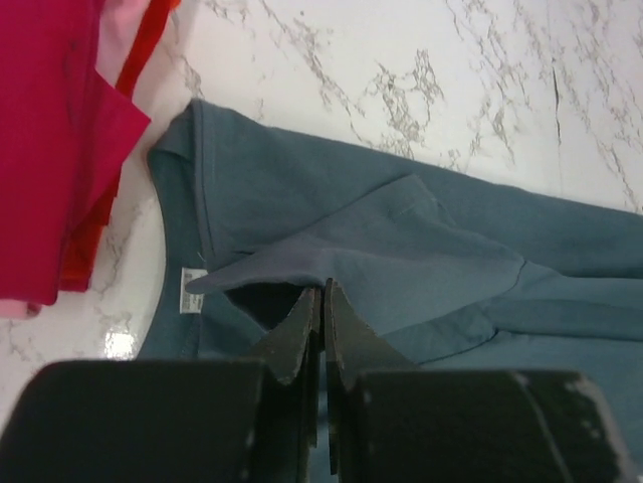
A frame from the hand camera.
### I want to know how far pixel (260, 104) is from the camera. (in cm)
Around 28.2 centimeters.

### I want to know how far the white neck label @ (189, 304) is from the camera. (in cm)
Around 23.1 centimeters.

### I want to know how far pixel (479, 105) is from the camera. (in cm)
Around 35.2 centimeters.

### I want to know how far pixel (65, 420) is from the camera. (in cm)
Around 3.2 centimeters.

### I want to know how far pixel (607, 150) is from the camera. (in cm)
Around 39.8 centimeters.

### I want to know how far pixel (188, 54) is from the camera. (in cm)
Around 27.2 centimeters.

